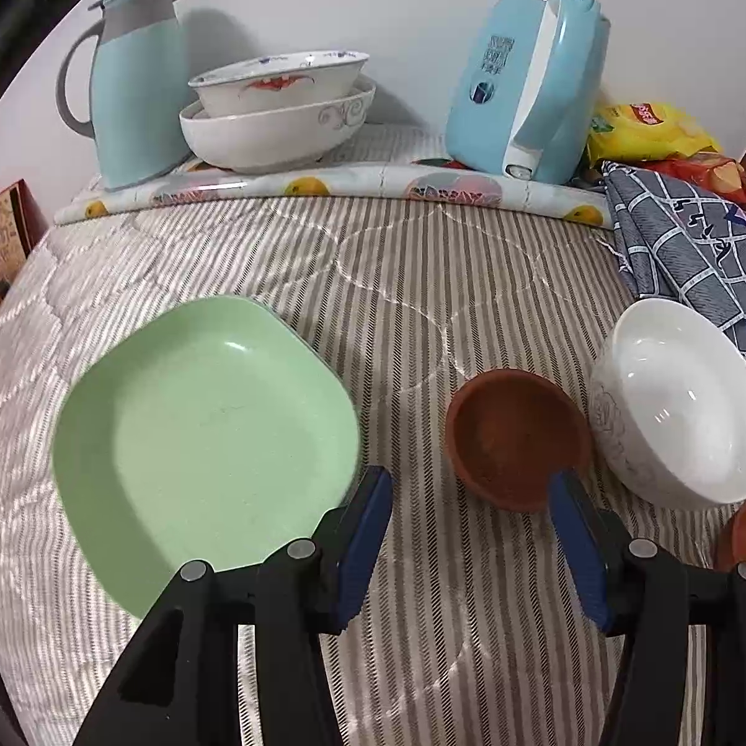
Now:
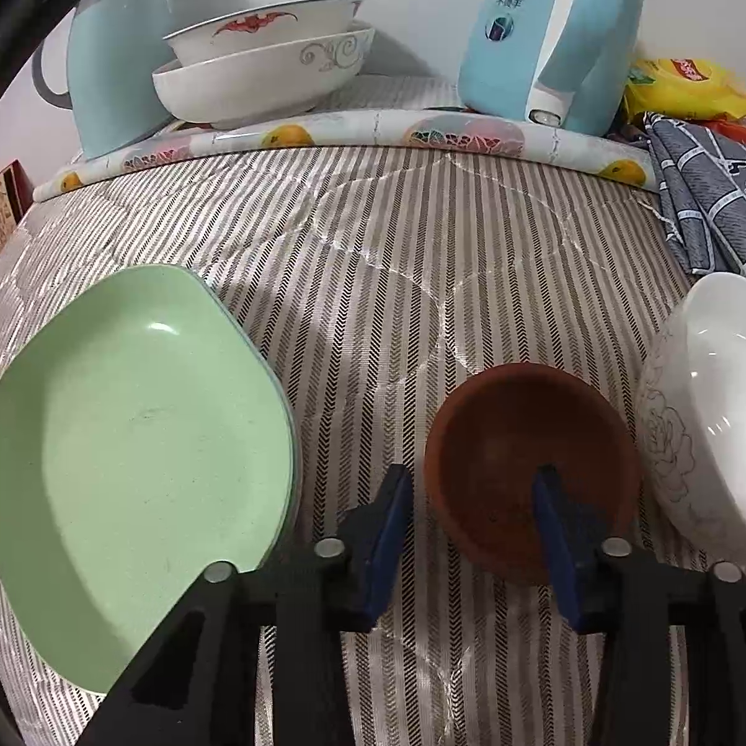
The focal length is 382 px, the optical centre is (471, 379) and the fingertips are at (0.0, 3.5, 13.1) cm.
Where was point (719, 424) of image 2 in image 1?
[657, 413]
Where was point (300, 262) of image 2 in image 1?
[332, 297]
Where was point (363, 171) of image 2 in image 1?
[373, 220]
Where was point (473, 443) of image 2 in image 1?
[474, 424]
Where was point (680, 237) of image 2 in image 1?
[630, 268]
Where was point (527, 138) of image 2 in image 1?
[504, 191]
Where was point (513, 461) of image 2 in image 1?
[501, 438]
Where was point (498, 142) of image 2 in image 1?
[481, 196]
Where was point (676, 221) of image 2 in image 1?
[627, 255]
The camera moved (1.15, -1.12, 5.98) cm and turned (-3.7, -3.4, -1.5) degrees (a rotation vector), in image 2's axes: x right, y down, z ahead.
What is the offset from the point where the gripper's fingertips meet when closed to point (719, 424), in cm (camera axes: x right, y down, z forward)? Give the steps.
Same point in image 1: (657, 413)
Lens distortion: too large to triangulate
Depth: about 15.3 cm
Right of the camera: about 11.8 cm
Down from the camera: about 2.1 cm
Offset = (right, down, depth) - fingertips = (11.8, 2.1, 15.3) - (0.0, 3.5, 13.1) = (11.8, -1.4, 2.2) cm
Between the fingers? no
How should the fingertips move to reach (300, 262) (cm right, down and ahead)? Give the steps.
Same point in image 1: (332, 297)
Lens distortion: too large to triangulate
Depth: about 17.0 cm
Right of the camera: about -8.5 cm
Down from the camera: about -5.8 cm
Offset = (right, down, depth) - fingertips = (-8.5, -5.8, 17.0) - (0.0, 3.5, 13.1) = (-8.5, -9.3, 3.9) cm
Between the fingers? no
